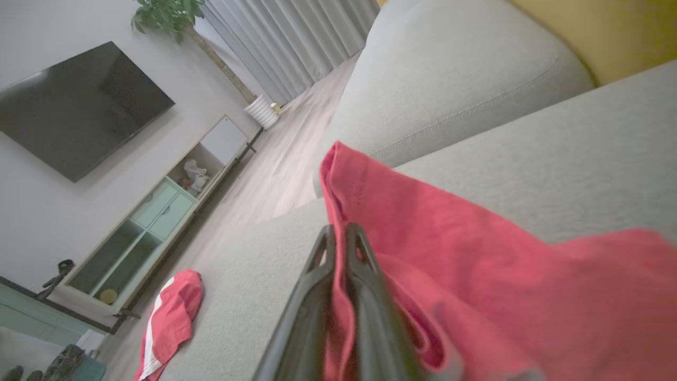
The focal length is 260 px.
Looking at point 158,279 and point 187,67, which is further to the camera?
point 187,67

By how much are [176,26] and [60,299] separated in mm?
2882

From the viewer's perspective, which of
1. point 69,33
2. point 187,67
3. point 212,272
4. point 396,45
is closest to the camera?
point 212,272

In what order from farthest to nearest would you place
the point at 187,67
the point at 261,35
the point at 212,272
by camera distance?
the point at 261,35 → the point at 187,67 → the point at 212,272

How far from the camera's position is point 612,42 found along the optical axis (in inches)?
12.91

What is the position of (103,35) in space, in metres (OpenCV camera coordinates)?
(-2.190, -1.642, 2.296)

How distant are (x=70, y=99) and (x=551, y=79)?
292.2 cm

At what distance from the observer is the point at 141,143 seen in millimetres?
2335

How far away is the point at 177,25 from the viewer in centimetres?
280.8

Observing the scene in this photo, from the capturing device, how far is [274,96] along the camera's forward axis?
3.97 metres

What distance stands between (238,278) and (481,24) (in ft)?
2.42

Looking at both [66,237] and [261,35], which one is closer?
[66,237]

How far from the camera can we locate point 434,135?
0.47 metres

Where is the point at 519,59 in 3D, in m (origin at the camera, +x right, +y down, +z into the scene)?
(0.299, -0.253, 0.421)

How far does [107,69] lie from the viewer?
2190 mm

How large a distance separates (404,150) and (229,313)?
1.343ft

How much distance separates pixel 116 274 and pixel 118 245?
0.20 metres

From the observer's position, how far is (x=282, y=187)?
1.71 metres

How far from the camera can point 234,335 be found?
330mm

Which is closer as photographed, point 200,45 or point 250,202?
point 250,202

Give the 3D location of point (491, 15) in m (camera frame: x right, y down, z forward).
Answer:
(0.355, -0.457, 0.587)

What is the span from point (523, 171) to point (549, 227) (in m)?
0.07

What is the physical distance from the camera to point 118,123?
7.051 feet
